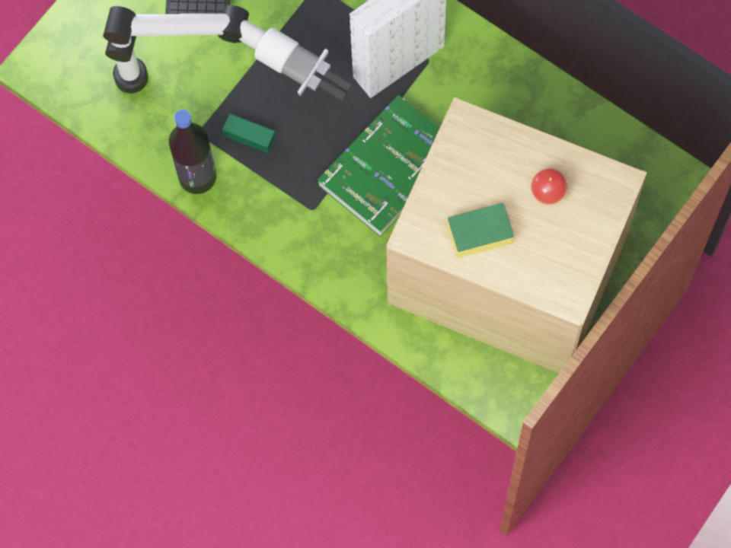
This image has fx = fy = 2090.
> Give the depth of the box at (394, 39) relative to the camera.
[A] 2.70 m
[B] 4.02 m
[B]
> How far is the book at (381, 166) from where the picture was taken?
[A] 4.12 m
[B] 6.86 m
[A]
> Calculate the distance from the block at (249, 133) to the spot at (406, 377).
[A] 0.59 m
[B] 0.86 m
[B]
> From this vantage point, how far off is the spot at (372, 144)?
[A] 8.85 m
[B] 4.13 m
[B]
